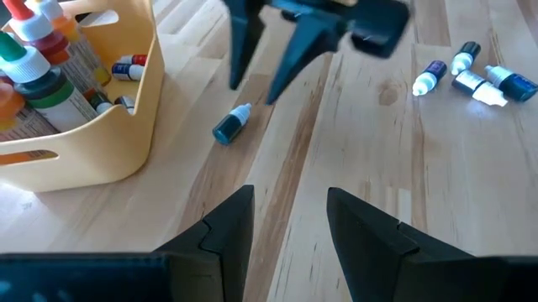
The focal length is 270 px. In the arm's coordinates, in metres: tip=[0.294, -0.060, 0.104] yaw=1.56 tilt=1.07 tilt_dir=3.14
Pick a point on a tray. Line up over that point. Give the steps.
Tray: pixel (126, 138)
Where the gripper would land: (290, 280)
Offset right in the picture ≈ -0.126 m
Offset up in the picture ≈ 0.094 m
Picture right, in the arm's axes = (cos(yaw), sin(yaw)) = (cos(1.56), sin(1.56)) = (0.011, 1.000)
Picture up, in the arm's axes = (-sin(yaw), cos(yaw)) = (-1.000, 0.011)
Move = offset right * picture right + offset up * picture up = -0.126 * (0.011, 1.000) + 0.094 * (-1.000, 0.011) = (-0.095, -0.125) m
Target = tip + move = (0.294, -0.060) + (-0.095, -0.125) = (0.199, -0.185) m
Distance to move = sqrt((-0.095)^2 + (-0.125)^2) = 0.157 m
Lined up to begin with (within 0.02 m)? 0.157 >= 0.02, so no
